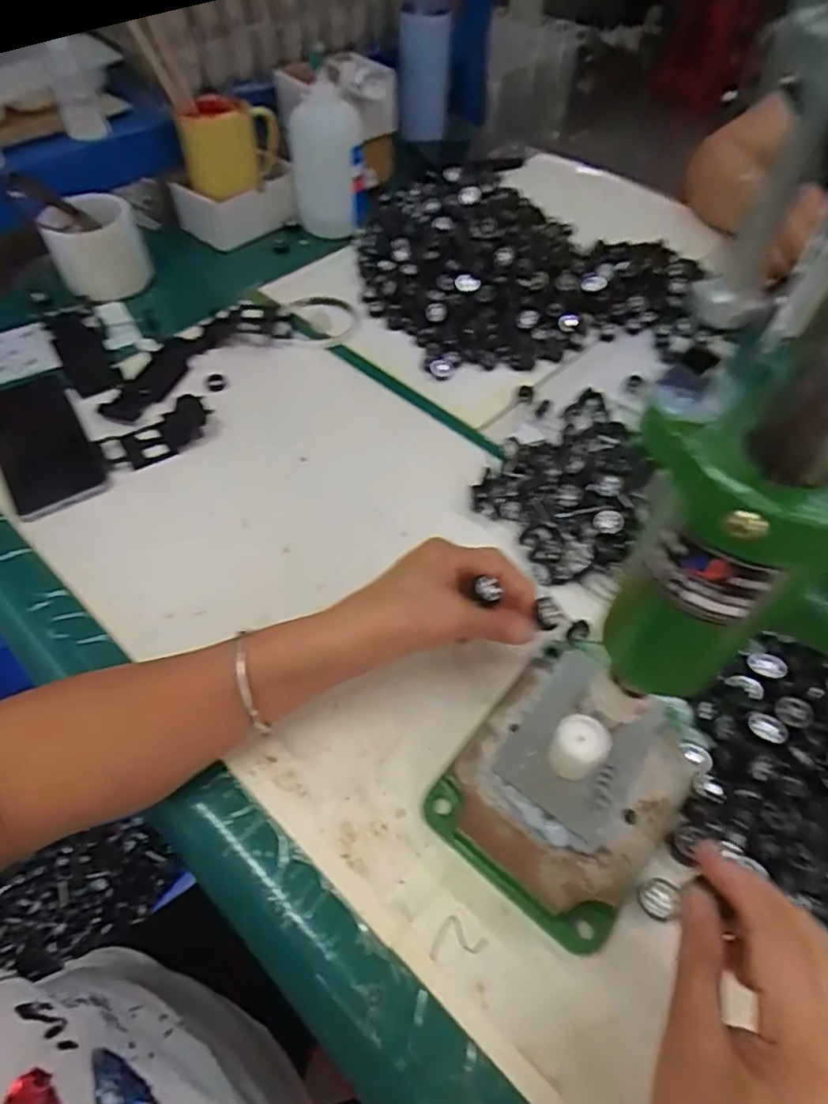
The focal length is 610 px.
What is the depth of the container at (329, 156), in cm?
71.2
